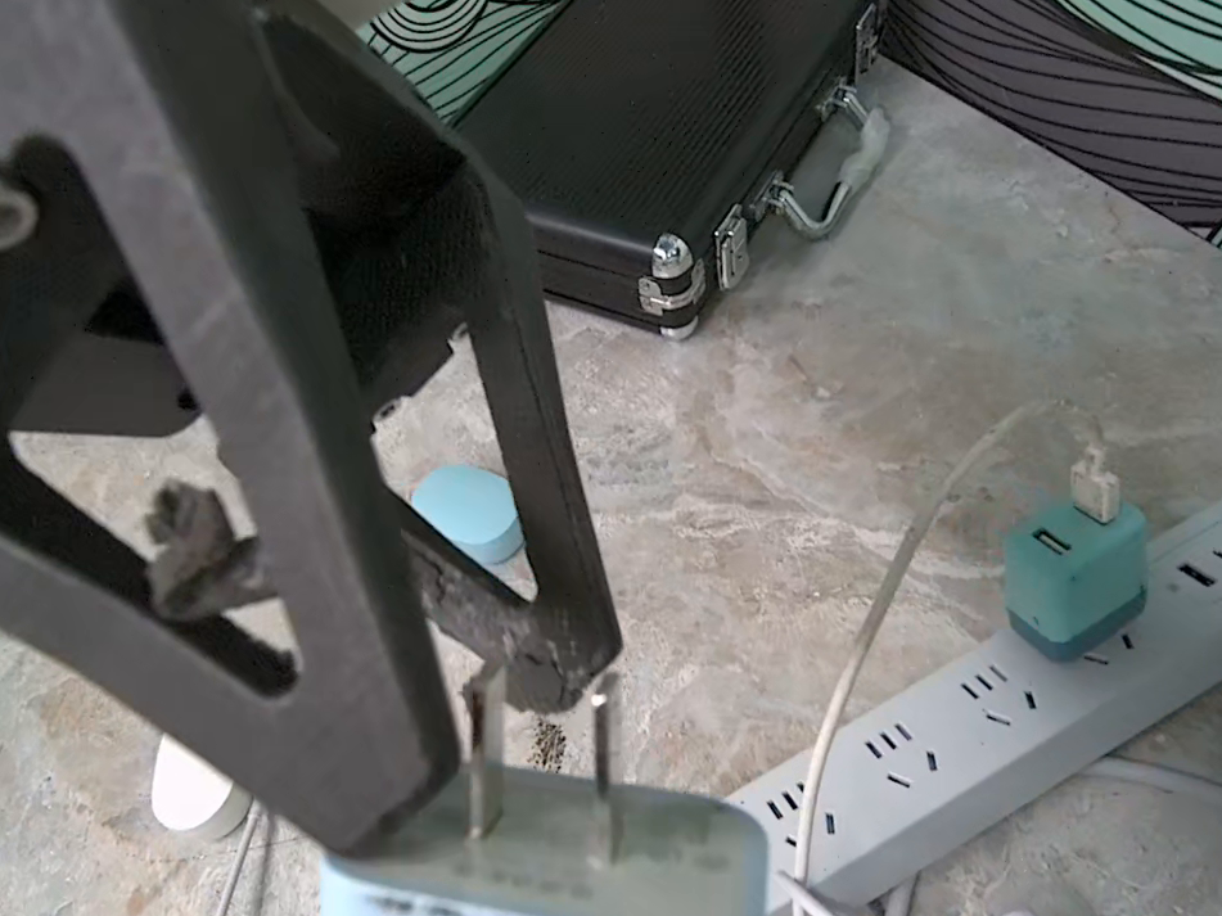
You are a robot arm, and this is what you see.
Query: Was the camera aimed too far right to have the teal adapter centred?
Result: no
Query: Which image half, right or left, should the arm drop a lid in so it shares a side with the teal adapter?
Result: right
